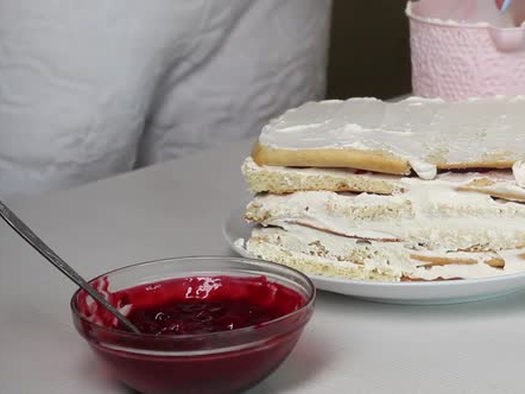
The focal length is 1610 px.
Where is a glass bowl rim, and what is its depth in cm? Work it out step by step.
Position in the image: (198, 336)
Edge pixels: (73, 312), (315, 288)
Size in pixels = sqrt((315 - 73)**2 + (312 - 288)**2) = 243 px
Actual size ~ 14.6 cm
Depth = focal length * actual size / size in pixels = 1610 * 14.6 / 243 = 96.7 cm
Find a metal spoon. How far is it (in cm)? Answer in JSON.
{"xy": [55, 258], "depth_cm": 97.6}
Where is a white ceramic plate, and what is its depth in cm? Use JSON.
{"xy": [455, 288], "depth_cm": 101.1}
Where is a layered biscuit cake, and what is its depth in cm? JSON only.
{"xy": [431, 186], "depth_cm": 103.2}
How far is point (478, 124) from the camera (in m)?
1.099
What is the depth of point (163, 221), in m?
1.257
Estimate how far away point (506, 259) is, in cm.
103.0
